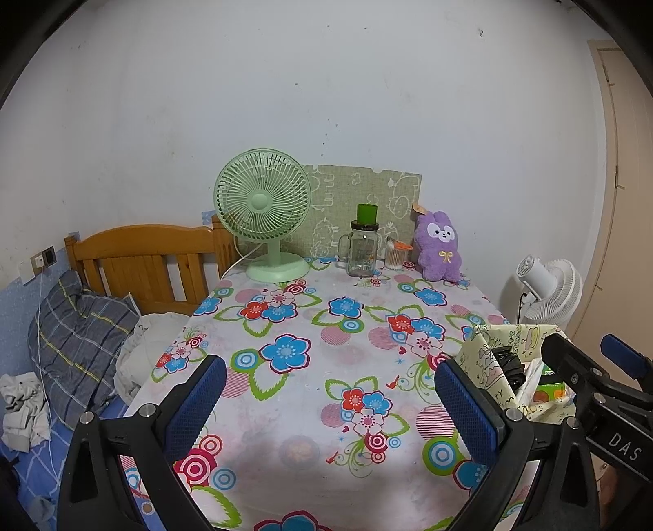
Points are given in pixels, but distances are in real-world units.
<question>What distance separates the point at [297, 295] from the point at [336, 85]?</question>
<answer>60.3 centimeters</answer>
<question>What distance separates the point at [154, 349] from the point at [258, 278]?</question>
<answer>32.3 centimeters</answer>
<question>What distance separates the point at [323, 391] from the point at [315, 433]?</question>
<answer>7.1 centimeters</answer>
<question>Say whether the point at [336, 85] is located less than 100 centimeters from the camera that shot this.</question>
<answer>yes</answer>
<question>Check if the point at [315, 433] is closer to camera than the point at [258, 278].</question>
<answer>yes</answer>
<question>How do the point at [323, 391] and the point at [297, 295] compare, which is closer to the camera?</question>
<answer>the point at [323, 391]</answer>
<question>From where this photo was taken, how far away is the point at [154, 349]?</question>
<answer>46.9 centimeters</answer>
<question>How far away does the point at [348, 456] sit from the point where this was shot?</question>
<answer>23.8 centimeters</answer>
